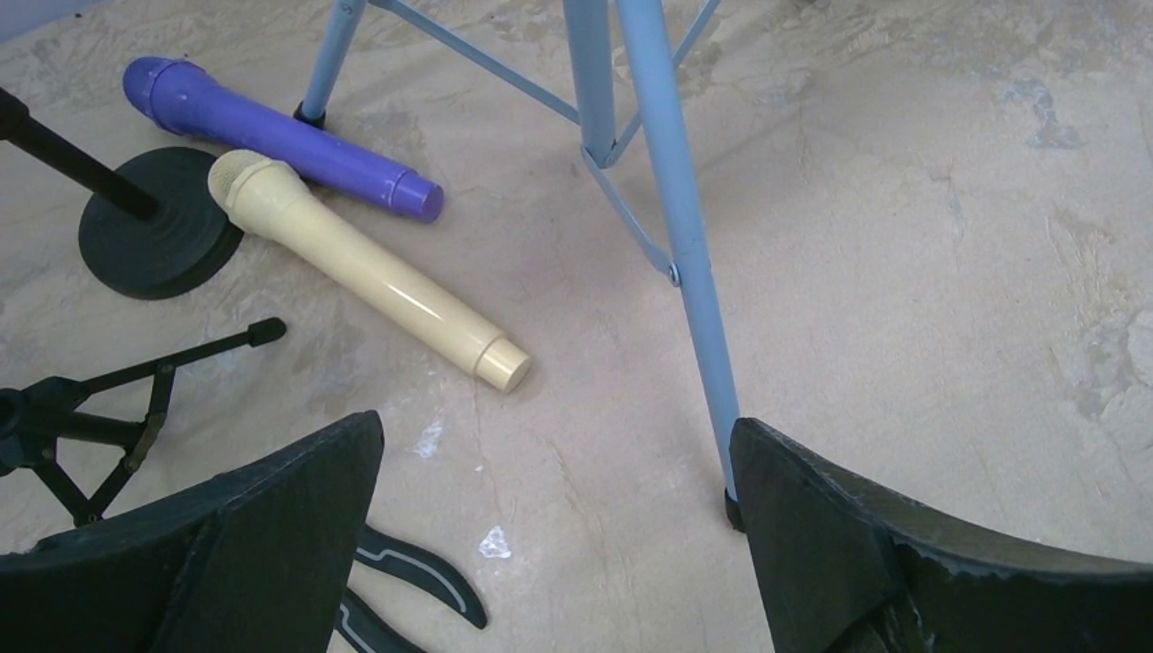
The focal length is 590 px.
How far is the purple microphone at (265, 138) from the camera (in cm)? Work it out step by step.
Actual span ≈ 23.1 cm
Edge pixels: (127, 71), (434, 220)
Span in the image = √((434 - 127)² + (220 - 71)²) = 341 px
Depth = focal length · actual span / span in the image = 590 · 23.1 / 341 = 40.0 cm
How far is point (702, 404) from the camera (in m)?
0.332
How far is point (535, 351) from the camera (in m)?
0.350
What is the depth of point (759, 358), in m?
0.337
